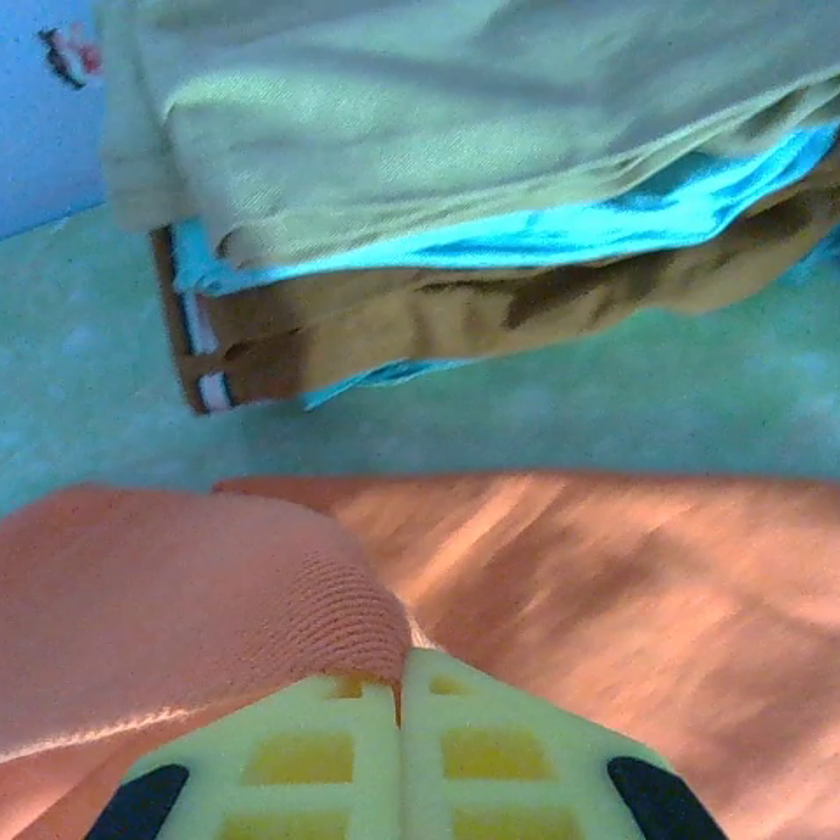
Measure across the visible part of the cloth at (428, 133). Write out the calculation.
Real span: about 31.5 cm
Edges: (105, 133), (788, 133)
Span in the image = 788 - 105 = 683 px
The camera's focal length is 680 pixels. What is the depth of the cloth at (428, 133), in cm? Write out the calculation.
Distance from the camera = focal length * real span / span in the image = 680 * 31.5 / 683 = 31.4 cm
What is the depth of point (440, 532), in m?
0.34
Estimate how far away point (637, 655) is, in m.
0.31
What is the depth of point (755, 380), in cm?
37.8
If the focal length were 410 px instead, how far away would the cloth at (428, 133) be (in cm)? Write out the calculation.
Distance from the camera = focal length * real span / span in the image = 410 * 31.5 / 683 = 18.9 cm
